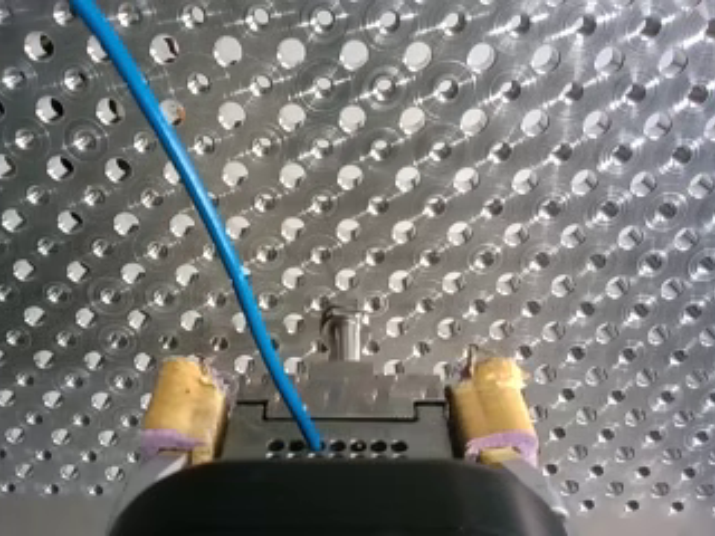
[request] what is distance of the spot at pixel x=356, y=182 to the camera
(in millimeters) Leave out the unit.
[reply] 234
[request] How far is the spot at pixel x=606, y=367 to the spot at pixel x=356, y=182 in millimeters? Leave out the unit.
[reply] 126
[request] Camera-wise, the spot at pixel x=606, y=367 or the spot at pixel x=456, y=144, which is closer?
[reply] spot at pixel x=456, y=144
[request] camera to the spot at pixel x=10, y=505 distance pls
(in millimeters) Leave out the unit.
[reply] 300
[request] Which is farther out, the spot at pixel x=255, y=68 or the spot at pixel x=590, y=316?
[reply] spot at pixel x=590, y=316
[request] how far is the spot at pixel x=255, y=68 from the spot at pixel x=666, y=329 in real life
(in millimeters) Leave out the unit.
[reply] 180
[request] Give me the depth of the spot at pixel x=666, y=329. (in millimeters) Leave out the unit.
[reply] 262
